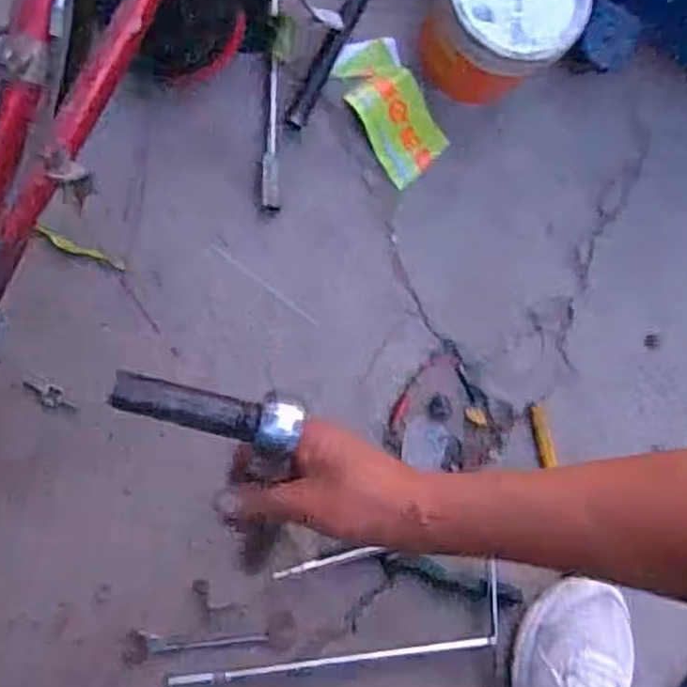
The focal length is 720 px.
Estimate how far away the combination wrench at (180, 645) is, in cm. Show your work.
Opposite edges: (124, 648), (291, 628)
Physical size across the line of sight ≈ 14.4 cm
Apparent size = sqrt((291 - 124)^2 + (648 - 628)^2) = 168 px
Depth = focal length * physical size / apparent size = 720 * 14.4 / 168 = 61.7 cm
